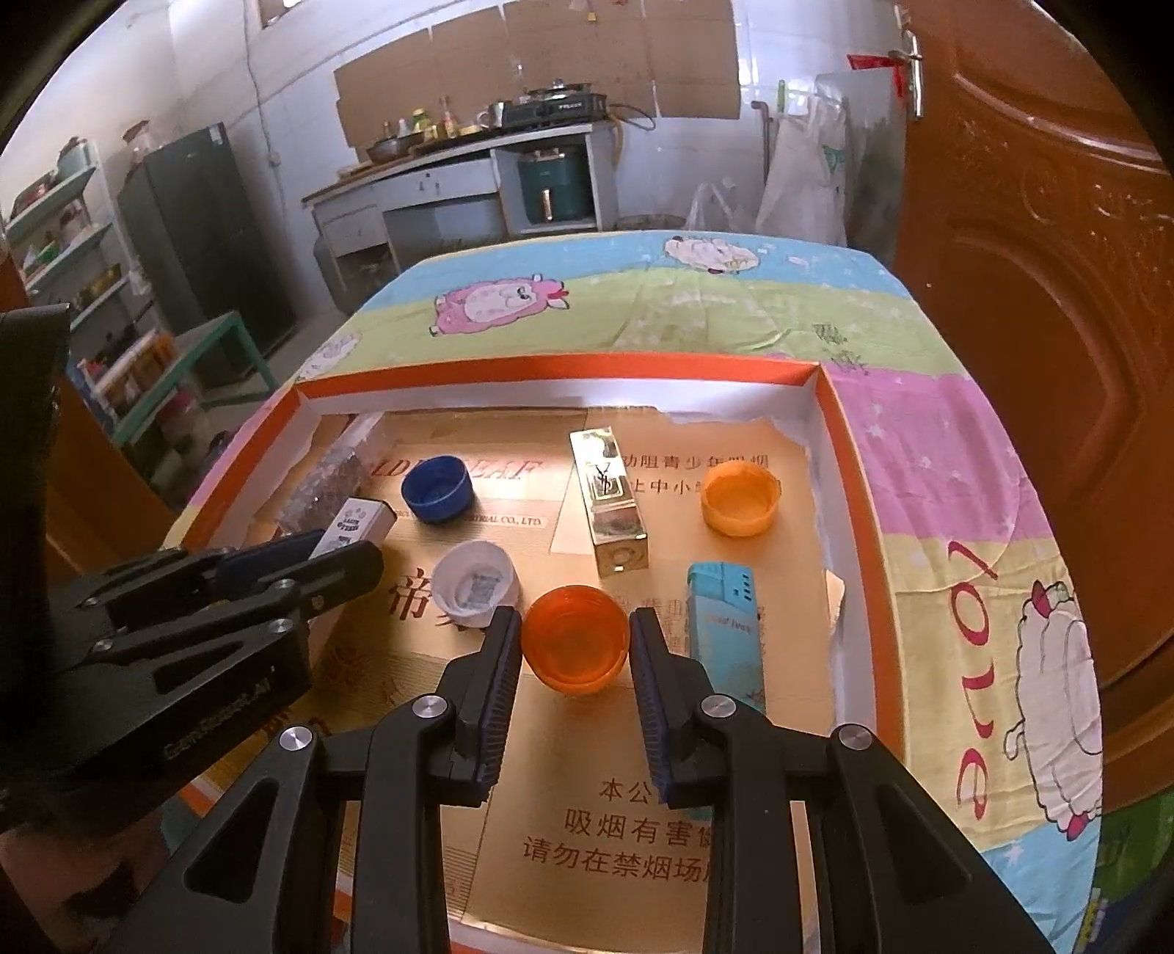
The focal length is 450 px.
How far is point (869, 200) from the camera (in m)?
0.919
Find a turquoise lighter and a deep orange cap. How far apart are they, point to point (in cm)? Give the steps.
Turquoise lighter: pixel (723, 623), depth: about 12.9 cm
Deep orange cap: pixel (575, 640), depth: about 11.9 cm
Gap across the image: about 4.4 cm
Depth gap = 12.9 - 11.9 = 1.0 cm
Total distance = sqrt(gap across the image^2 + depth gap^2) = sqrt(4.4^2 + 1.0^2) = 4.5 cm
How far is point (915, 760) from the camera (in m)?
0.097
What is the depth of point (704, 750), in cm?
6.9
